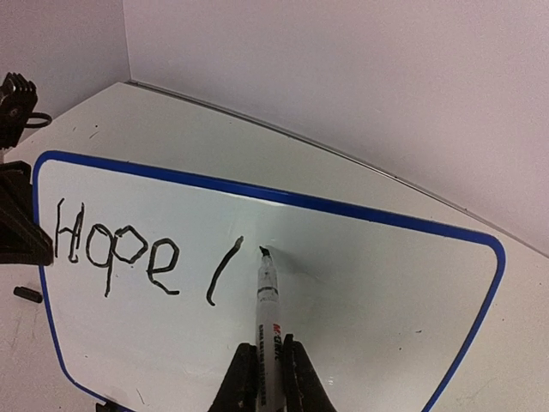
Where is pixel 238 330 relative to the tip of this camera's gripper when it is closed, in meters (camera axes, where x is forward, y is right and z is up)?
(0.069, -0.020, -0.021)

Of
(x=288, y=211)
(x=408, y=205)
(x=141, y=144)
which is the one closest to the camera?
(x=288, y=211)

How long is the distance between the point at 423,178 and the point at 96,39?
76.2cm

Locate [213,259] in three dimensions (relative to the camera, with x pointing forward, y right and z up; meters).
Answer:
(0.155, -0.030, -0.028)

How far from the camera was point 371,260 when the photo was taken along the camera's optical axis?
0.15 meters

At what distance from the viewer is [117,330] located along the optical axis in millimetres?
176

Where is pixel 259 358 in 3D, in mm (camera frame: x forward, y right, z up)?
(83, -3, -47)

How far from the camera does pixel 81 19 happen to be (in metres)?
0.46

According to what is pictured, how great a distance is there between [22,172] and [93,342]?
0.526ft

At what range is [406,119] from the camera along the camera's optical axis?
44.1cm

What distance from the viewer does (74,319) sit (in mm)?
181

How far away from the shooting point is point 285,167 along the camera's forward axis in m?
0.47

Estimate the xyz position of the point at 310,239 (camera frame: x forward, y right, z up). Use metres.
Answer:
(0.147, 0.021, -0.017)

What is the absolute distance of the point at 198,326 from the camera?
166 mm

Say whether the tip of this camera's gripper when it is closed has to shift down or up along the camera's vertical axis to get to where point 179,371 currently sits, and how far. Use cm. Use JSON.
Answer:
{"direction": "down", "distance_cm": 6.2}

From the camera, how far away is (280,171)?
0.46 meters

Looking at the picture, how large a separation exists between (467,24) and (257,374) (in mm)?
464

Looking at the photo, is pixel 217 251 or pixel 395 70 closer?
pixel 217 251

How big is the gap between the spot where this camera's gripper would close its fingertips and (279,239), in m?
0.07

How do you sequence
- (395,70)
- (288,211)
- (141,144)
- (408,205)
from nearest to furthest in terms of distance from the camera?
1. (288,211)
2. (395,70)
3. (408,205)
4. (141,144)

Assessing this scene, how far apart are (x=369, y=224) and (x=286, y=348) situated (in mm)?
83

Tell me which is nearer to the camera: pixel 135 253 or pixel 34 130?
pixel 135 253

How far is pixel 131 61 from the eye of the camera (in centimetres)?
65.2

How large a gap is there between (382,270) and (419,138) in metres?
0.39

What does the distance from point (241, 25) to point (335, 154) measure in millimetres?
303

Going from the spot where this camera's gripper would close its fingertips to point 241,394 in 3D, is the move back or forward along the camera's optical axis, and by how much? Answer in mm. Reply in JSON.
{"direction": "back", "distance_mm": 32}

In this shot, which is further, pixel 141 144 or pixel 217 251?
pixel 141 144
